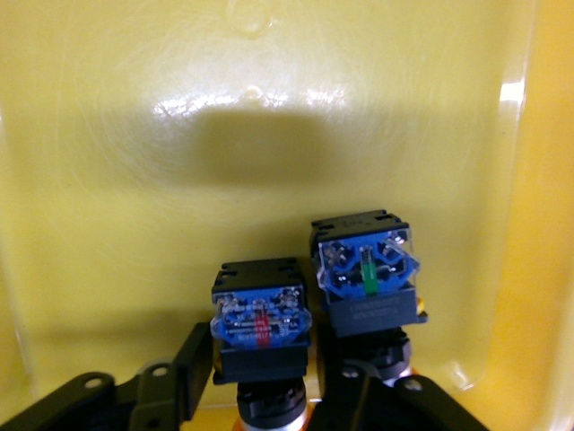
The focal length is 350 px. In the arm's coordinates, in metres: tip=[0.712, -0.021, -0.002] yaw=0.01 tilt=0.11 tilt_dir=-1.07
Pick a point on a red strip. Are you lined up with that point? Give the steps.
Red strip: at (260, 323)
Where the gripper would land: (266, 343)
Error right in the image ≈ -0.002 m
Error up in the image ≈ 0.028 m
Image right, in the arm's axes = (cos(yaw), sin(yaw)) = (cos(0.01), sin(0.01)) = (1.000, 0.010)
Image up, in the arm's axes = (-sin(yaw), cos(yaw)) = (-0.010, 1.000)
Move = error right × image right + error up × image up = -0.002 × (1.000, 0.010) + 0.028 × (-0.010, 1.000) = (-0.002, 0.028) m
Goal = tip + move = (0.712, -0.021) + (-0.002, 0.028) = (0.710, 0.007) m
Distance to move = √((-0.002)² + 0.028²) = 0.028 m
Lined up (within 0.02 m)? 0.028 ≥ 0.02, so no
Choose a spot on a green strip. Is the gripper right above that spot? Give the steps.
Green strip: at (367, 277)
Where the gripper would land: (266, 343)
Error right in the image ≈ 0.036 m
Error up in the image ≈ 0.047 m
Image right, in the arm's axes = (cos(yaw), sin(yaw)) = (cos(0.01), sin(0.01)) = (1.000, 0.010)
Image up, in the arm's axes = (-sin(yaw), cos(yaw)) = (-0.010, 1.000)
Move = error right × image right + error up × image up = 0.036 × (1.000, 0.010) + 0.047 × (-0.010, 1.000) = (0.036, 0.047) m
Goal = tip + move = (0.712, -0.021) + (0.036, 0.047) = (0.748, 0.026) m
Distance to move = √(0.036² + 0.047²) = 0.059 m
Lined up (within 0.02 m)? 0.059 ≥ 0.02, so no
